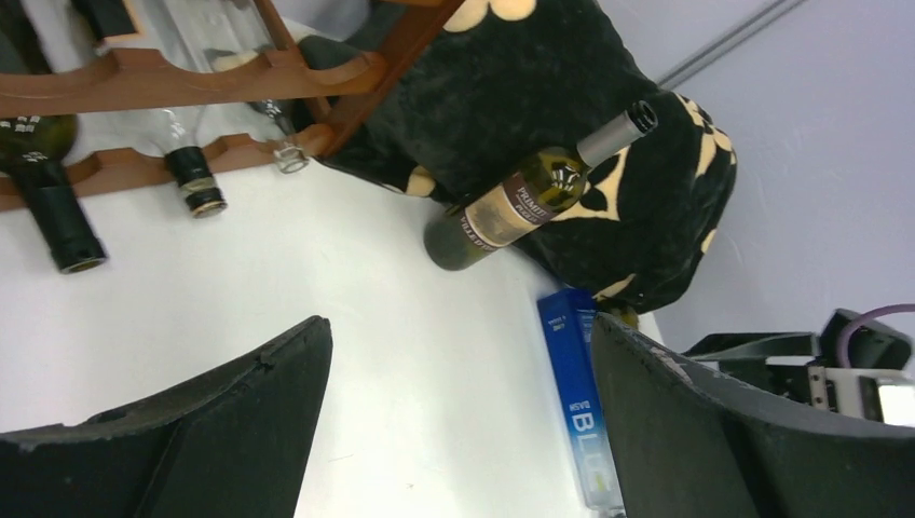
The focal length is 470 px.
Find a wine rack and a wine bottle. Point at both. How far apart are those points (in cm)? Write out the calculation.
Wine rack: at (128, 81), depth ≈ 27.0 cm
Wine bottle: at (481, 226), depth ≈ 50.2 cm
Offset in the image plane ≈ 22.6 cm
Depth offset = 50.2 - 27.0 = 23.2 cm
Distance = sqrt(offset in the image plane^2 + depth offset^2) = sqrt(22.6^2 + 23.2^2) = 32.4 cm
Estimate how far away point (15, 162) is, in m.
0.298
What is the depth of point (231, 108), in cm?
42.3
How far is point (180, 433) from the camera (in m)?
0.068
